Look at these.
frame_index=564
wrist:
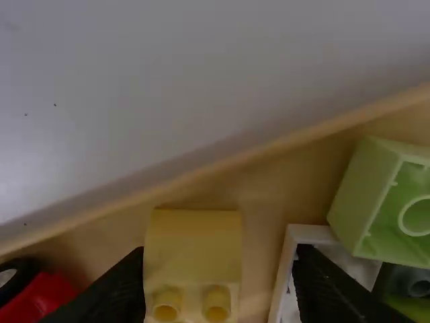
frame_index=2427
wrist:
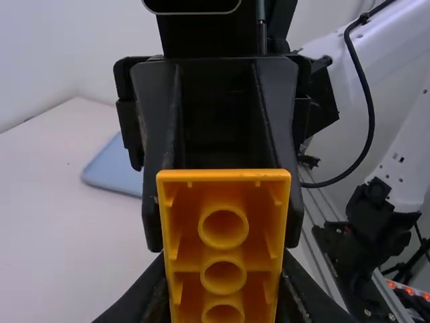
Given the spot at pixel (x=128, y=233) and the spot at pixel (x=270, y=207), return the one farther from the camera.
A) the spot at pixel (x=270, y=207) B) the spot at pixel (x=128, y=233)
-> B
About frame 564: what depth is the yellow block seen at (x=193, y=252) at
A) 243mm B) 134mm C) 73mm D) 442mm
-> C
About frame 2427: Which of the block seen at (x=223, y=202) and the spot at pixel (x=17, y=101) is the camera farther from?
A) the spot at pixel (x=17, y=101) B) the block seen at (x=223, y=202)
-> A
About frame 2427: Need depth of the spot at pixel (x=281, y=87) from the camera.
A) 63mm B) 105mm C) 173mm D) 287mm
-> B
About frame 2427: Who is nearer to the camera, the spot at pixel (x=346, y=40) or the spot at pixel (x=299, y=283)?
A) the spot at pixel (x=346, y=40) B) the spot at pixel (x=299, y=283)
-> B
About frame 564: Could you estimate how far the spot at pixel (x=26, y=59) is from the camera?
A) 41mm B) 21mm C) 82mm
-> C
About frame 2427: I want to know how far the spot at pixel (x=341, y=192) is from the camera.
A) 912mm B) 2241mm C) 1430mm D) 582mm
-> A
